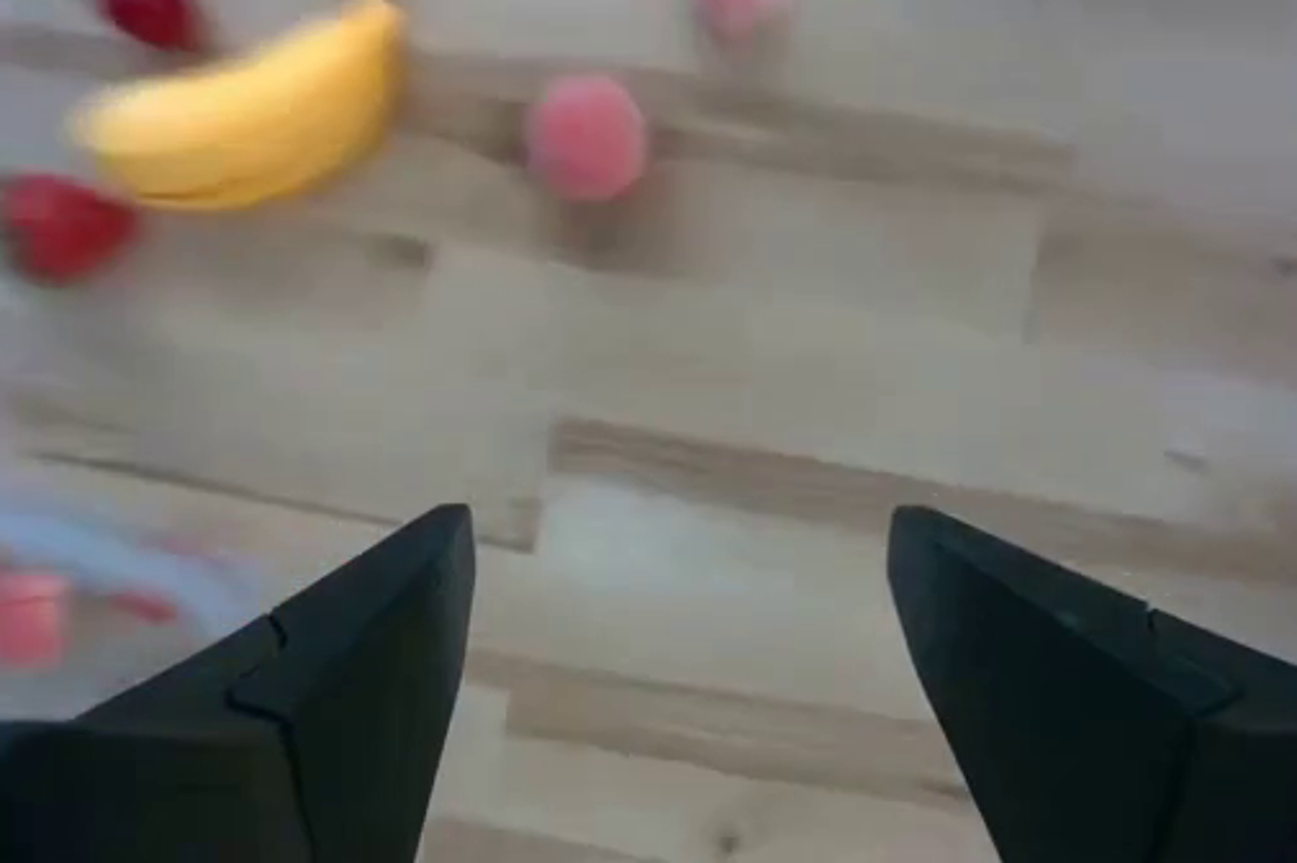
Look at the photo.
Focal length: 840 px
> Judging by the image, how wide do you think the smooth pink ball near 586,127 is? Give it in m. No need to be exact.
Looks like 0.03 metres.
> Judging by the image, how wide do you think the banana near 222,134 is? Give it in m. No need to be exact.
Looks like 0.04 metres.
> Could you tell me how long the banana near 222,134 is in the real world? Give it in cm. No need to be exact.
Best guess, 8 centimetres.
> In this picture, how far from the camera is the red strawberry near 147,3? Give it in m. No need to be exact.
The camera is 0.23 metres from the red strawberry near 147,3.
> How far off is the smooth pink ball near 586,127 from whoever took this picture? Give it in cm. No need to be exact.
22 centimetres or so.
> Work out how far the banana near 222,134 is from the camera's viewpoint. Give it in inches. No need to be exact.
Estimated at 9 inches.
